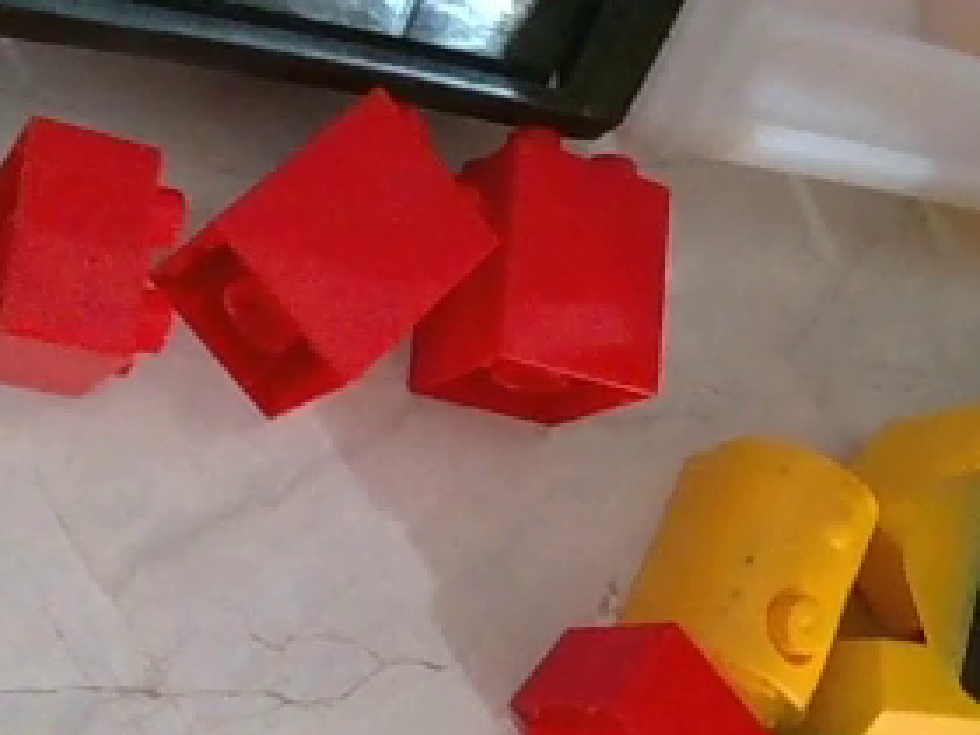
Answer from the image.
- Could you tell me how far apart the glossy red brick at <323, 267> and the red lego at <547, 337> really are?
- About 0.040 m.
